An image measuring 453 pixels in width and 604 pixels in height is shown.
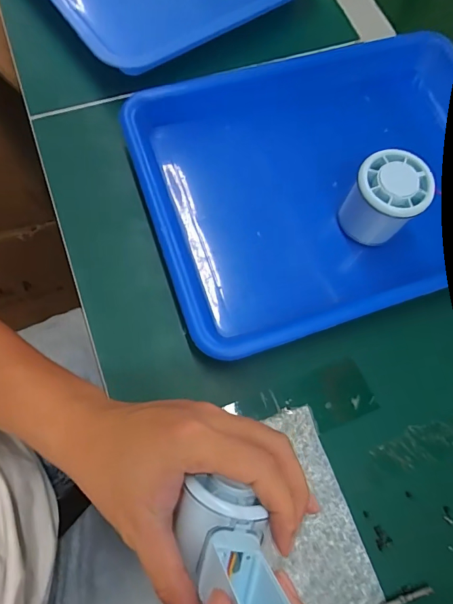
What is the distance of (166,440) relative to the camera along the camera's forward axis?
8.40 inches

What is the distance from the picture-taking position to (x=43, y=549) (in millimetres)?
333

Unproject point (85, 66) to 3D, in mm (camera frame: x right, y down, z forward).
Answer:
(-131, -219, 379)

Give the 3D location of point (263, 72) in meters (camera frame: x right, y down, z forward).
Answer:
(0.035, -0.217, 0.386)

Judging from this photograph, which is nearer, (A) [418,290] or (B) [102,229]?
(A) [418,290]

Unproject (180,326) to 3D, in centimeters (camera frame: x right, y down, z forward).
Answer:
(-3.7, 2.0, 32.5)

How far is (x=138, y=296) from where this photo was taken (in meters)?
0.339

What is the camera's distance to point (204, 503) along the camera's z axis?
21.0 centimetres

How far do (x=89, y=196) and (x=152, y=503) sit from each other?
26.4 centimetres

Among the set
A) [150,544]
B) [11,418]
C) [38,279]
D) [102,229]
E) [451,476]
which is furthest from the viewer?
[38,279]

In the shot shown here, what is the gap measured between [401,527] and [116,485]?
0.201 meters

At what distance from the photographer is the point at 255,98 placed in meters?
0.397

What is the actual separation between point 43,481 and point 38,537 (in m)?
0.044

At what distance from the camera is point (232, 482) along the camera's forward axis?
0.222 metres

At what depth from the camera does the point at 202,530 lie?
21.0 centimetres

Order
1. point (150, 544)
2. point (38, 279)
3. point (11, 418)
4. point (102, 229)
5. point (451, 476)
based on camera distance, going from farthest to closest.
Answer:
point (38, 279) → point (102, 229) → point (451, 476) → point (11, 418) → point (150, 544)

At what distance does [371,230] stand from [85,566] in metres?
0.405

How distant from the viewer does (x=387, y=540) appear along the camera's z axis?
11.10 inches

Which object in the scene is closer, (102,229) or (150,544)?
(150,544)

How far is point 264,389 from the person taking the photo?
309 mm

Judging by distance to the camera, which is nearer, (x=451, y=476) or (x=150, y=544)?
(x=150, y=544)

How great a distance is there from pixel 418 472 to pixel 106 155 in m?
0.367

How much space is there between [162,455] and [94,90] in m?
0.337
